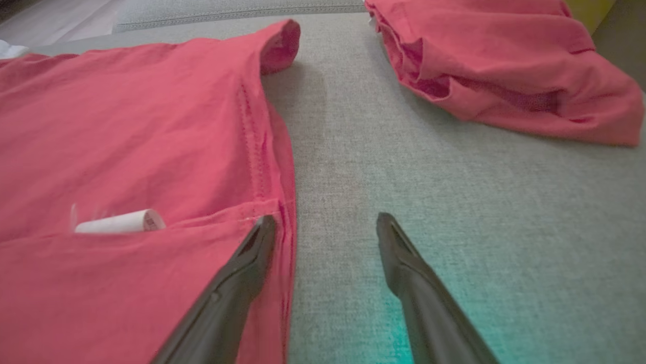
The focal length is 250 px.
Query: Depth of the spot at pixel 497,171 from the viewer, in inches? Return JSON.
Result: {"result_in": 5.0}
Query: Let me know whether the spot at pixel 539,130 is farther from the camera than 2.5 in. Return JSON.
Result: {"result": true}
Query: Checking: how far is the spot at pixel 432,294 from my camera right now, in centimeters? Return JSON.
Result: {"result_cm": 6.6}
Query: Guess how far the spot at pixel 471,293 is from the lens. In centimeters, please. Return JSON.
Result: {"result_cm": 9.3}
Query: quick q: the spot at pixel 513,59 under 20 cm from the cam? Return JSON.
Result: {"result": true}
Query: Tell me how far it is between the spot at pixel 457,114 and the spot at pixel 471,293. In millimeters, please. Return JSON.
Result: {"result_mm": 92}
